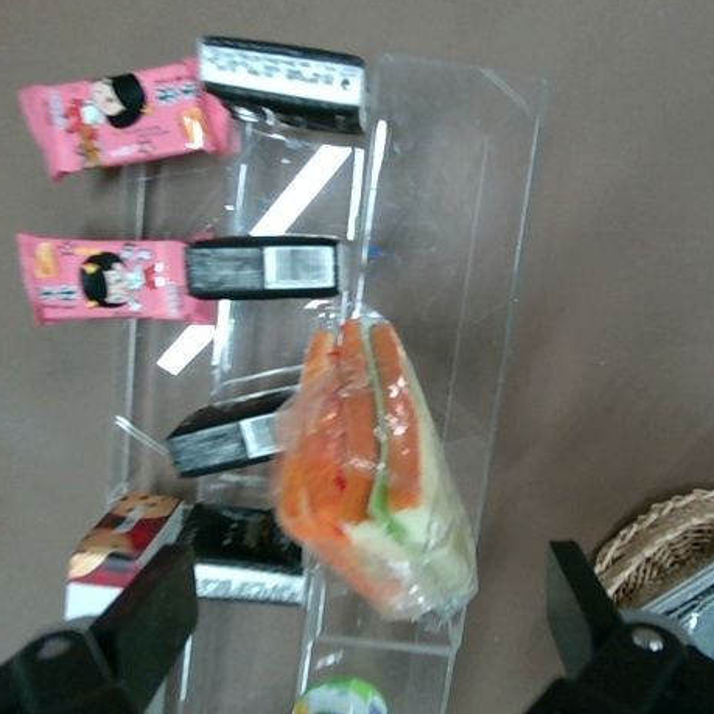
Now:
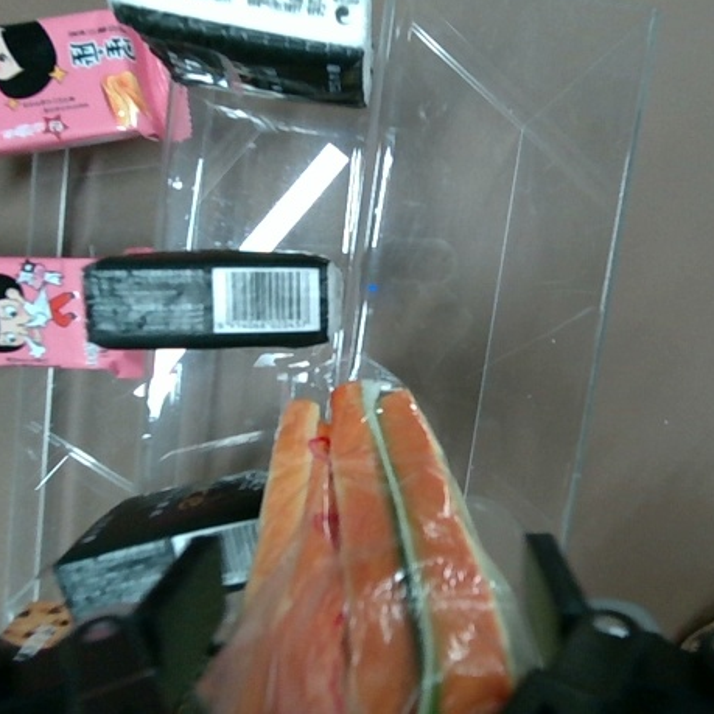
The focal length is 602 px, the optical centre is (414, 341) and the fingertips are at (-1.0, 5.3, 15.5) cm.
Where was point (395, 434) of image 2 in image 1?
[379, 347]
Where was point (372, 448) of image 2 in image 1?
[364, 355]
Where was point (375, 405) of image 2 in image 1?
[368, 332]
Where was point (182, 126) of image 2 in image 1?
[234, 146]
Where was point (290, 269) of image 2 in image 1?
[313, 247]
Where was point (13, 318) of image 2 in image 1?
[117, 283]
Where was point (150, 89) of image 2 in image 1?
[210, 118]
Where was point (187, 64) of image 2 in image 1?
[243, 111]
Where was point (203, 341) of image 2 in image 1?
[258, 294]
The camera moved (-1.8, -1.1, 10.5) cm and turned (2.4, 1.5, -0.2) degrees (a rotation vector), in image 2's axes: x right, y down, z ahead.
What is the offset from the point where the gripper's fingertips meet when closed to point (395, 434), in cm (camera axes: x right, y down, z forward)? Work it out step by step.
In image 1: (379, 347)
Lens distortion: small
With the camera's turn undone = (379, 347) rotated by (-2.4, -1.5, 0.2) degrees = (363, 372)
Shift in y = 372 - 434 = -62 px
Pixels from centre = 372 - 341 = 31 px
Depth = (focal length * move down - pixels from centre * move ahead) / shift = (602 * (-1.1) - 31 * 10.5) / (-62) = (-662.2 - 325.5) / (-62) = -987.7 / (-62) = 15.9 cm
Right of the camera = (x - centre x) * depth / focal length = (395 - 414) * 15.9 / 602 = -0.5 cm
Down from the camera = (y - centre y) * depth / focal length = (434 - 341) * 15.9 / 602 = 2.5 cm
From the fingertips = (right, down, depth) - fingertips = (-0.5, 2.5, 15.9) - (-1.0, 5.3, 15.5) = (0.5, -2.8, 0.4) cm
Would the fingertips close on that exact spot? no
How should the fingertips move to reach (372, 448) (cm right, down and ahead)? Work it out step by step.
In image 1: (364, 355)
Lens distortion: small
With the camera's turn undone = (364, 355) rotated by (-2.4, -1.5, 0.2) degrees = (348, 380)
Shift in y = 380 - 448 = -68 px
Pixels from centre = 380 - 341 = 39 px
Depth = (focal length * move down - pixels from centre * move ahead) / shift = (602 * (-1.1) - 39 * 10.5) / (-68) = (-662.2 - 409.5) / (-68) = -1071.7 / (-68) = 15.8 cm
Right of the camera = (x - centre x) * depth / focal length = (372 - 414) * 15.8 / 602 = -1.1 cm
Down from the camera = (y - centre y) * depth / focal length = (448 - 341) * 15.8 / 602 = 2.8 cm
From the fingertips = (right, down, depth) - fingertips = (-1.1, 2.8, 15.8) - (-1.0, 5.3, 15.5) = (-0.1, -2.5, 0.3) cm
Would the fingertips close on that exact spot? no
